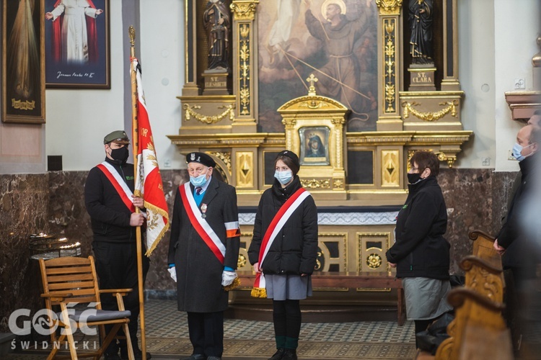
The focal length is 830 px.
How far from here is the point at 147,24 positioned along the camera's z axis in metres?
10.5

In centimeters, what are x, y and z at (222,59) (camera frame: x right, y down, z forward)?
(-59, -148, 1020)

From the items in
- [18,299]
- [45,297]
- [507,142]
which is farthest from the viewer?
[507,142]

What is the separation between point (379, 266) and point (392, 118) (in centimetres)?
179

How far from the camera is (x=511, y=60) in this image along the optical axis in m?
8.93

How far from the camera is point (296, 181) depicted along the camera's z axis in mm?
6492

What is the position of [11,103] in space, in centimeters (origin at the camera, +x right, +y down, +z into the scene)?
(-234, -70, 754)

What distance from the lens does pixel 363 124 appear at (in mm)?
9891

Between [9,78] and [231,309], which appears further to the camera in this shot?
[231,309]

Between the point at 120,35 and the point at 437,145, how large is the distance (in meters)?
4.05

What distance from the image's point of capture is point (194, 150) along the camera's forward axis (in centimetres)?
1008

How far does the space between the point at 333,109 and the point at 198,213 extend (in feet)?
12.5

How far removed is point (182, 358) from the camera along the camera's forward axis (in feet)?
21.0

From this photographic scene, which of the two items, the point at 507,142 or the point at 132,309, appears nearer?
the point at 132,309

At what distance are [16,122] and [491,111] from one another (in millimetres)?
5328

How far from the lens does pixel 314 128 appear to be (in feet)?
32.1

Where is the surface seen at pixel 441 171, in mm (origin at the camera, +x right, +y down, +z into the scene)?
(1998, -97, 9695)

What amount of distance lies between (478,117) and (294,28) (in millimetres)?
2424

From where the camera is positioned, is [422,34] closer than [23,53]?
No

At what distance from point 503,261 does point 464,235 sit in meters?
3.89

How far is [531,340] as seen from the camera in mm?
3152

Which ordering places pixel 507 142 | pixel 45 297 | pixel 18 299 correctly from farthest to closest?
pixel 507 142 > pixel 18 299 > pixel 45 297

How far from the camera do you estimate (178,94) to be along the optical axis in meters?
10.5
